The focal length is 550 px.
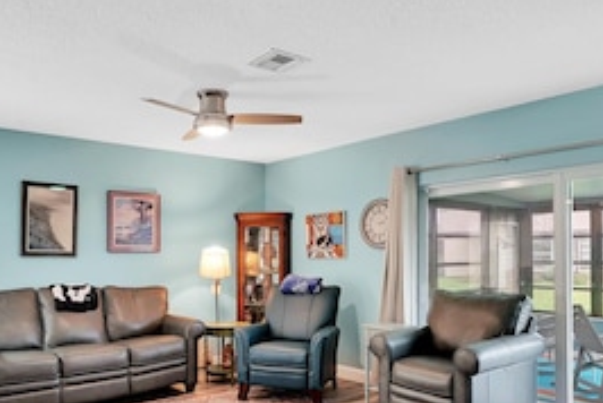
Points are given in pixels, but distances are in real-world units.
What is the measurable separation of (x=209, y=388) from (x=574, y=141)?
3.81 metres

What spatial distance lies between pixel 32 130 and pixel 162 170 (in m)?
1.40

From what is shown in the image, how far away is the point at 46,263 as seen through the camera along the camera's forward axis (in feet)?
17.1

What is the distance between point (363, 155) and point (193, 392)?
9.37 feet

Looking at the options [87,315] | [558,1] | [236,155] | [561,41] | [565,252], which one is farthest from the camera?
[236,155]

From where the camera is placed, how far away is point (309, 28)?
2.85 metres

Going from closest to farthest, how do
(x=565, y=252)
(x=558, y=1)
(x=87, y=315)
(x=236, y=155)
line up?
(x=558, y=1), (x=565, y=252), (x=87, y=315), (x=236, y=155)

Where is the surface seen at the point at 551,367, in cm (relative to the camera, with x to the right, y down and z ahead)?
(188, 127, 415)

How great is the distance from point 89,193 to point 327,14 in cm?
371

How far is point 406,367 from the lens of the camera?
3.93 metres

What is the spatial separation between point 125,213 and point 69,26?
3.19m

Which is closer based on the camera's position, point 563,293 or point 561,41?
point 561,41

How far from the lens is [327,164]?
6037 millimetres

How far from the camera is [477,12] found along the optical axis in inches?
107

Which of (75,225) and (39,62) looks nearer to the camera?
(39,62)

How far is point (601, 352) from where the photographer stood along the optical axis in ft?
13.9

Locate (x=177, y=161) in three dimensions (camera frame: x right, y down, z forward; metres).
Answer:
(-1.40, -0.43, 6.11)

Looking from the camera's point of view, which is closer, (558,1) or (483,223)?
(558,1)

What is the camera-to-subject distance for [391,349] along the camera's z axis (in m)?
4.06

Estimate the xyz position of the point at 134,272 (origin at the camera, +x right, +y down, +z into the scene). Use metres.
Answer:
(-1.80, 0.78, 5.77)

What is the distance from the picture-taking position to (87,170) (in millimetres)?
5483

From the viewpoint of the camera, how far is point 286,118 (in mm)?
3509

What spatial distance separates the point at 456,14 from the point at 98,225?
4.17 m
